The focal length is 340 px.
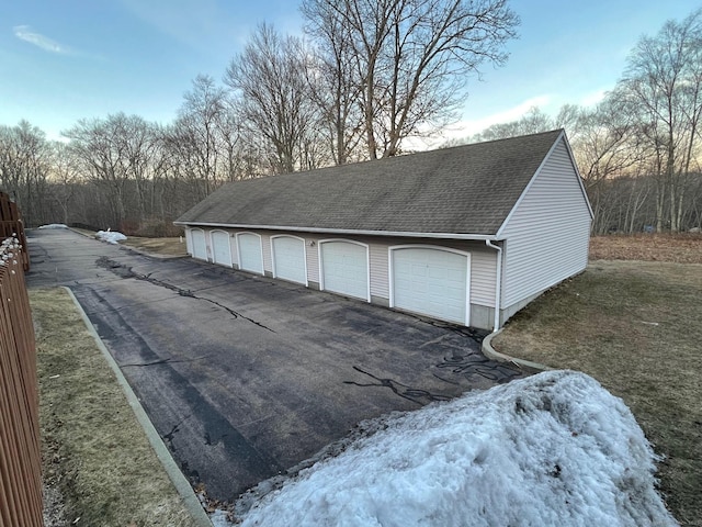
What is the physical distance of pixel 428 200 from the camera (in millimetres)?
10711

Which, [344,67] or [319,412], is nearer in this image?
[319,412]

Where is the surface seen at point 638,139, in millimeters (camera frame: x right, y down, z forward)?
(22380, -9592, 26516)

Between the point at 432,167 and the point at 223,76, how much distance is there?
83.9ft

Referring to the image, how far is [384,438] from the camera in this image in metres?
4.44

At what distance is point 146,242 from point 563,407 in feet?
122

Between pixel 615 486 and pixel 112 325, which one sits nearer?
pixel 615 486

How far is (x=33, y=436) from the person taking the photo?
3.78 metres

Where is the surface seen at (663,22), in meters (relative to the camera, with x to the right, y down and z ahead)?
(22.34, -17.24, 24.42)

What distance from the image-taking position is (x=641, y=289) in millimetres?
11141

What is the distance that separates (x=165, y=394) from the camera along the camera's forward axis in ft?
19.9

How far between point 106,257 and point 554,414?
28.0 m

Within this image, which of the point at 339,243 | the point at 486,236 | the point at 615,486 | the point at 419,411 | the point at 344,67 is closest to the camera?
the point at 615,486

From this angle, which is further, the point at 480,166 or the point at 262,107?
the point at 262,107

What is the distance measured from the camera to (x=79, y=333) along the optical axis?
28.9 feet

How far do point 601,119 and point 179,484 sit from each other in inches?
1441

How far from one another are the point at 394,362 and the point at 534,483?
4145mm

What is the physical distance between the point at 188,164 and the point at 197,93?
26.7 ft

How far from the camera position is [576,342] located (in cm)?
764

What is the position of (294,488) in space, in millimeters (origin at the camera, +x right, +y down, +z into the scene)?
(-611, 2427, 3691)

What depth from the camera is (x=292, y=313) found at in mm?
10891

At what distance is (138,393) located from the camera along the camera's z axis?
6078 mm

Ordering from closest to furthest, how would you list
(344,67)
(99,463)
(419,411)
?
(99,463)
(419,411)
(344,67)
